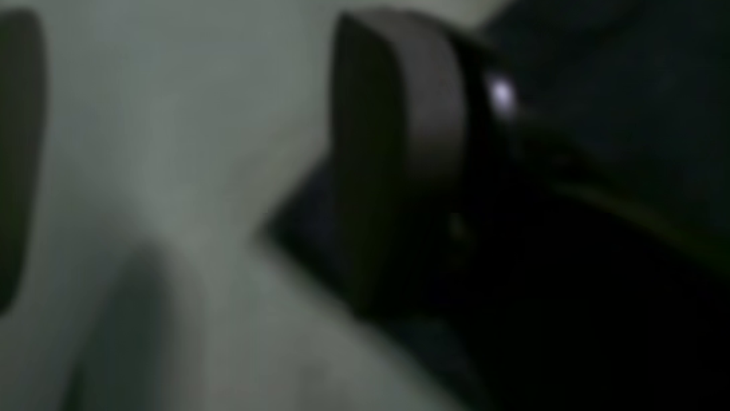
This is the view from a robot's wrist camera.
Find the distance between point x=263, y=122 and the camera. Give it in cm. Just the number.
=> 17.6
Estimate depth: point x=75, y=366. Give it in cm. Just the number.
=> 15.8
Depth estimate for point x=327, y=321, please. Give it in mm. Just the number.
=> 173
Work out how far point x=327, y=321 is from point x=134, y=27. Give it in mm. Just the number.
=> 85
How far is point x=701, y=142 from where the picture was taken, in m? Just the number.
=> 0.198
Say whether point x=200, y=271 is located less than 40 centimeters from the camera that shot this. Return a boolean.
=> true
